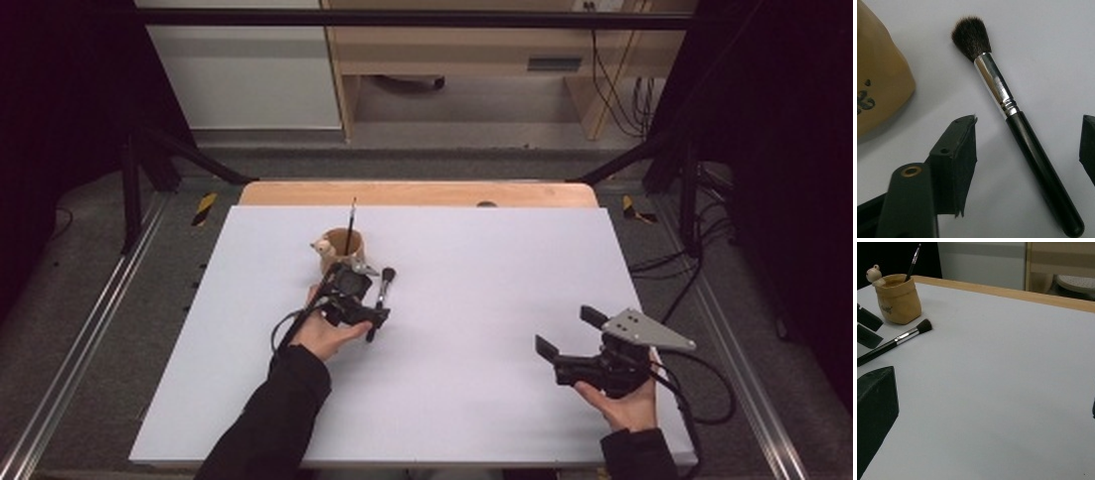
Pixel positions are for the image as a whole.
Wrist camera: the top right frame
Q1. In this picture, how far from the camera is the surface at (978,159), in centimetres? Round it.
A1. about 13 cm

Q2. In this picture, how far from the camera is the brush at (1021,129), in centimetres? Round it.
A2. about 12 cm

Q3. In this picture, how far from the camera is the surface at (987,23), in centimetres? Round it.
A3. about 16 cm

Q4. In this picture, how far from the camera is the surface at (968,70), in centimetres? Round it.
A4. about 15 cm

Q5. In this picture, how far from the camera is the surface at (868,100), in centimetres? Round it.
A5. about 12 cm

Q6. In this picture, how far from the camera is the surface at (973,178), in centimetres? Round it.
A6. about 13 cm

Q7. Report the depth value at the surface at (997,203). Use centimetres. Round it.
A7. about 12 cm

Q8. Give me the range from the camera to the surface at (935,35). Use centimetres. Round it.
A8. about 17 cm

